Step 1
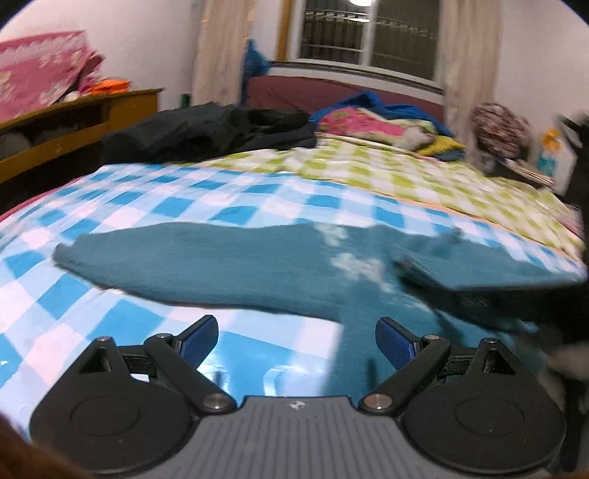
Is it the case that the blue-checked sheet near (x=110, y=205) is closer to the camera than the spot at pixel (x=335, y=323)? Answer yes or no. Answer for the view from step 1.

No

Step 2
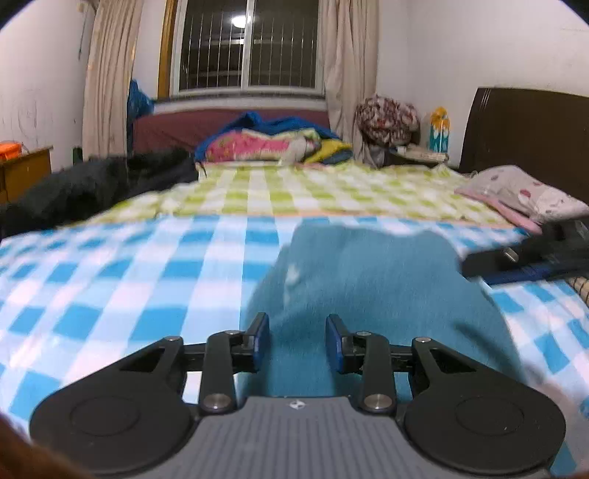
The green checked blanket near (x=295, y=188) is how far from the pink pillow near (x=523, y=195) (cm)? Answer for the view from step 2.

77.4

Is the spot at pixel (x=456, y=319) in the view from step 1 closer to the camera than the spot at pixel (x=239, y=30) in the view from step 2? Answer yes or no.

Yes

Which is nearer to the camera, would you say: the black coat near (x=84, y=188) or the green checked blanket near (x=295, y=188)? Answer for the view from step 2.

black coat

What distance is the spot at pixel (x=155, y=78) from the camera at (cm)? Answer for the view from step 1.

148.6

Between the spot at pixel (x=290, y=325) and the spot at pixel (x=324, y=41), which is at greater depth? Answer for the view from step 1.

spot at pixel (x=324, y=41)

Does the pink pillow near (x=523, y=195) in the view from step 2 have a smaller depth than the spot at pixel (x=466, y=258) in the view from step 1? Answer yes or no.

No

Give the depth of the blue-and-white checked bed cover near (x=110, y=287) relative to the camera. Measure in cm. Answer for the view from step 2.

28.8

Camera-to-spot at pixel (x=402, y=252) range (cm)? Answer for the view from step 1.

30.1

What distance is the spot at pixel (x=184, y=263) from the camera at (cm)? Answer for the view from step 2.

35.4

